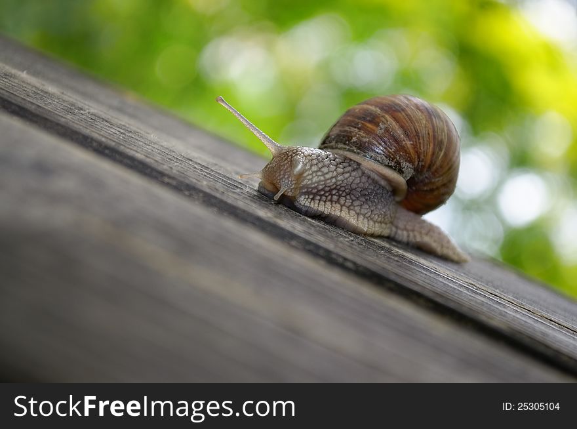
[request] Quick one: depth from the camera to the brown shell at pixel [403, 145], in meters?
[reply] 0.207
